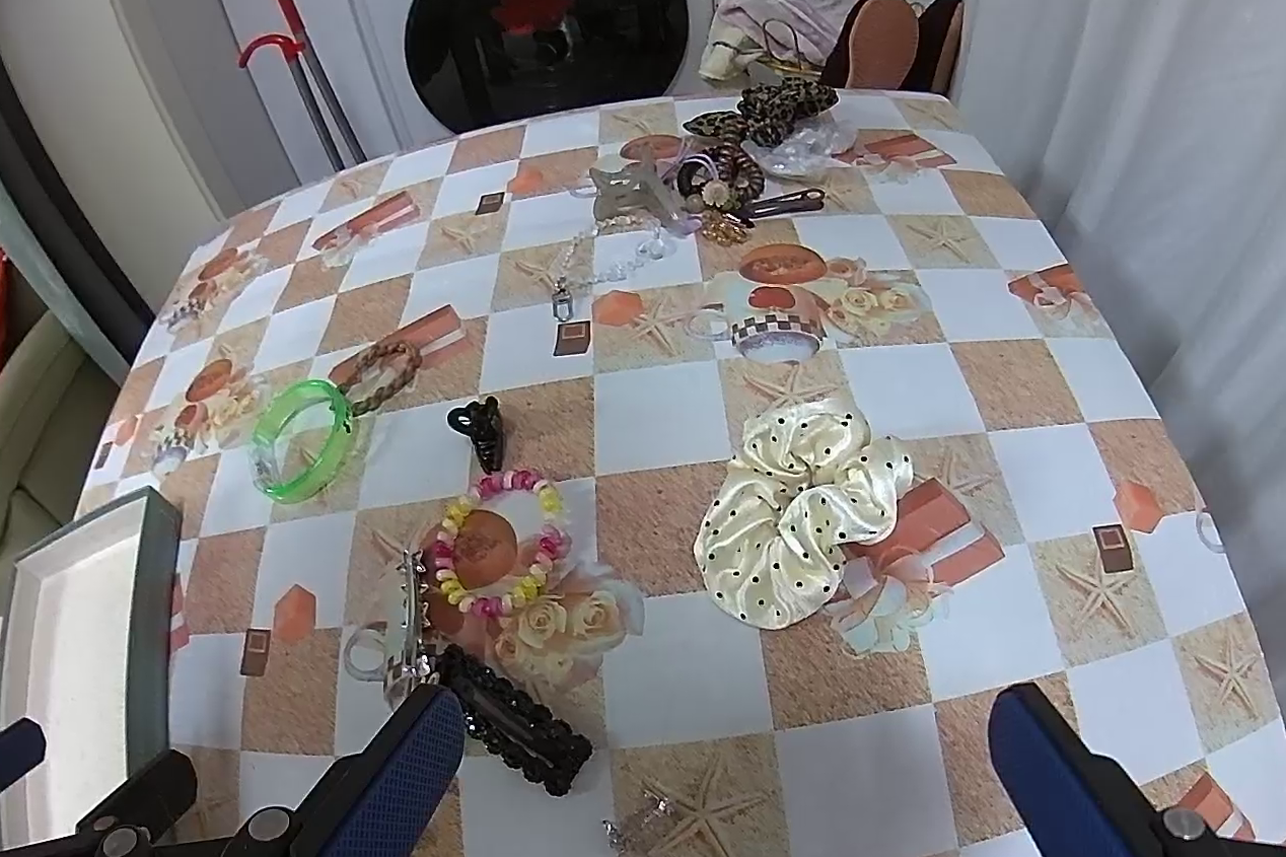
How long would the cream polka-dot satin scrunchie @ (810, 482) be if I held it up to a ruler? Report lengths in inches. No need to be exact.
About 4 inches.

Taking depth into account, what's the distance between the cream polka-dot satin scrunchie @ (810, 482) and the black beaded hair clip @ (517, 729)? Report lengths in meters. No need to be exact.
About 0.16 meters.

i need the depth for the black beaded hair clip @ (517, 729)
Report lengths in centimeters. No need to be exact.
About 23 centimeters.

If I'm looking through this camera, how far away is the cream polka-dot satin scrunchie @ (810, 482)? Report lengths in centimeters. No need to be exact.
About 26 centimeters.

